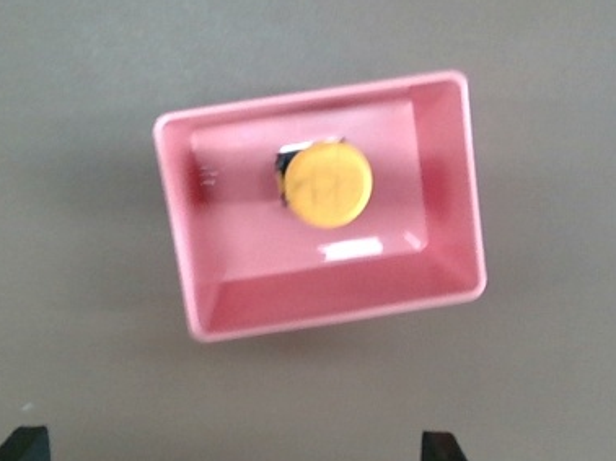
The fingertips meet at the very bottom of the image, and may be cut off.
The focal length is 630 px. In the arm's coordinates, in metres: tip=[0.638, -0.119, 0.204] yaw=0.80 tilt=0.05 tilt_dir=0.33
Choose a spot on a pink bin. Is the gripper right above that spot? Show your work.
Pink bin: pixel (263, 271)
Spot straight below the gripper: (244, 271)
Offset right in the image ≈ 0.010 m
Offset up in the image ≈ 0.000 m
Image right, in the arm's axes = (cos(yaw), sin(yaw)) = (cos(0.80), sin(0.80)) = (0.697, 0.717)
Image up, in the arm's axes = (-sin(yaw), cos(yaw)) = (-0.717, 0.697)
Move = offset right * image right + offset up * image up = 0.010 * (0.697, 0.717) + 0.000 * (-0.717, 0.697) = (0.007, 0.007) m
Goal = tip + move = (0.638, -0.119) + (0.007, 0.007) = (0.645, -0.112) m
Length of the move = sqrt(0.007^2 + 0.007^2) = 0.010 m
Lined up (within 0.02 m)? 0.010 < 0.02, so yes
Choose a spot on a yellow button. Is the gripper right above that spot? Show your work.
Yellow button: pixel (328, 181)
Spot straight below the gripper: (244, 271)
Offset right in the image ≈ 0.038 m
Offset up in the image ≈ 0.059 m
Image right, in the arm's axes = (cos(yaw), sin(yaw)) = (cos(0.80), sin(0.80)) = (0.697, 0.717)
Image up, in the arm's axes = (-sin(yaw), cos(yaw)) = (-0.717, 0.697)
Move = offset right * image right + offset up * image up = 0.038 * (0.697, 0.717) + 0.059 * (-0.717, 0.697) = (-0.016, 0.068) m
Goal = tip + move = (0.638, -0.119) + (-0.016, 0.068) = (0.622, -0.051) m
Length of the move = sqrt((-0.016)^2 + 0.068^2) = 0.070 m
Lined up (within 0.02 m)? 0.070 >= 0.02, so no
